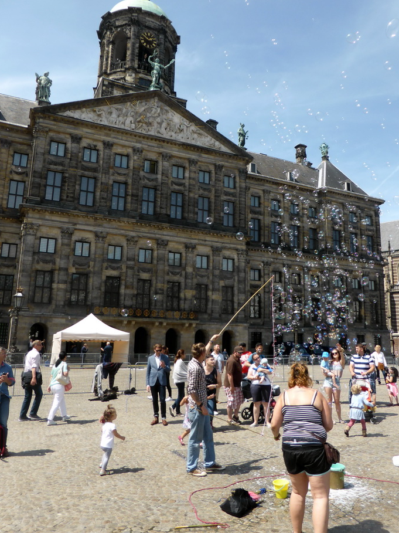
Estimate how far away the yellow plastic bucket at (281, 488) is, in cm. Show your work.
Edge pixels: (281, 478), (281, 498)
Actual size ≈ 30.3 cm
Size in pixels = 498 − 478 = 20 px
Focal length ≈ 430 px
Distance = focal length × actual size ÷ size in pixels = 430 × 30.3 ÷ 20 = 651.5 cm
